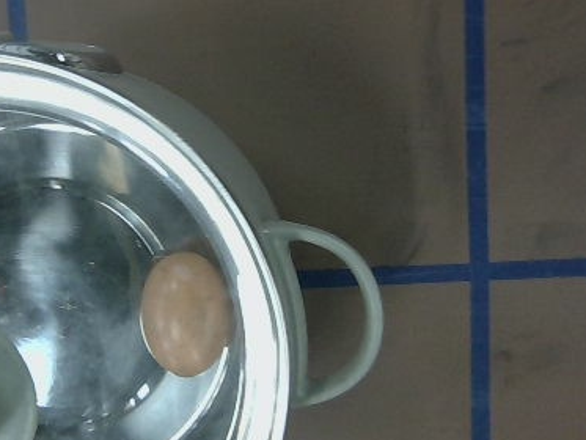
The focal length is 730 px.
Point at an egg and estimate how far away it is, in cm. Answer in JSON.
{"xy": [187, 324], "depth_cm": 31.8}
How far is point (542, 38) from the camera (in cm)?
36.6
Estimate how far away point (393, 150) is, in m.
0.380
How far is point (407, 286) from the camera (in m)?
0.387
